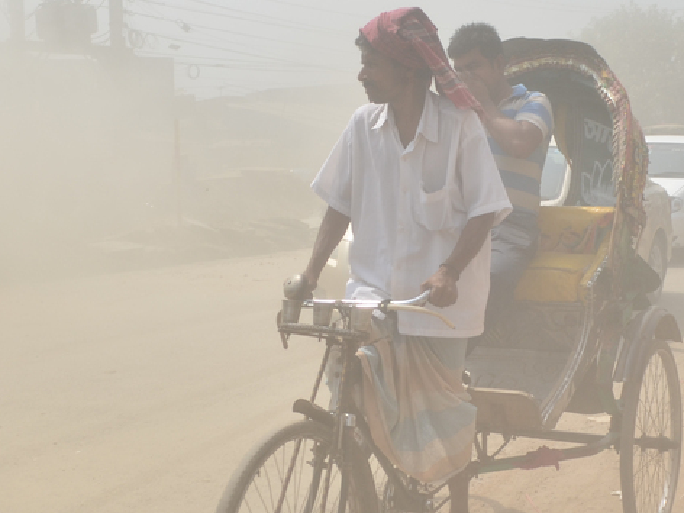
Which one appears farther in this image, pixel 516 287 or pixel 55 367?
pixel 55 367

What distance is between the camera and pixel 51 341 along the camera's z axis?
8.88 m

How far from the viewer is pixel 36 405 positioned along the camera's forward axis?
22.1 ft

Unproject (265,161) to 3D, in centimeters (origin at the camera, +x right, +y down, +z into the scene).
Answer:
(-279, -351, 3749)

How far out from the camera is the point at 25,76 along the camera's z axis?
26.3m

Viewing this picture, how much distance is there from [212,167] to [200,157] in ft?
3.78

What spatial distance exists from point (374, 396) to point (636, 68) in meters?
52.2

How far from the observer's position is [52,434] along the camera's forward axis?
610cm

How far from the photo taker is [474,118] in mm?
3333

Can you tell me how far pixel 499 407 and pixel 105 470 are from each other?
99.4 inches

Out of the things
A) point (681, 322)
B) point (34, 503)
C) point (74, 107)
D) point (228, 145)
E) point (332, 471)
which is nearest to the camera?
point (332, 471)

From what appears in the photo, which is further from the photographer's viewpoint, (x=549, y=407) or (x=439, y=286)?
(x=549, y=407)

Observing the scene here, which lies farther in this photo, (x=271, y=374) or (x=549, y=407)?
(x=271, y=374)

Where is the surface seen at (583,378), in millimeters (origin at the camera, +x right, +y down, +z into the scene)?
(1088, 553, 4440)

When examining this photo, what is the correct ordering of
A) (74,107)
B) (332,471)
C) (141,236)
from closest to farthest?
(332,471) → (141,236) → (74,107)

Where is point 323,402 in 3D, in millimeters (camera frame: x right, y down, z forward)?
(-123, 1017, 7008)

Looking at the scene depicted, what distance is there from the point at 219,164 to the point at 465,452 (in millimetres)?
33683

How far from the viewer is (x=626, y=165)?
4.67 meters

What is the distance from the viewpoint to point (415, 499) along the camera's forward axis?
11.3 ft

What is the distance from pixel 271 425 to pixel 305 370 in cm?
143

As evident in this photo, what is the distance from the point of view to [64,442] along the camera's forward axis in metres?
5.93

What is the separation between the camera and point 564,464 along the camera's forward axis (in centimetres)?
564

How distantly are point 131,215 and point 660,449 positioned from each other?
16.4m
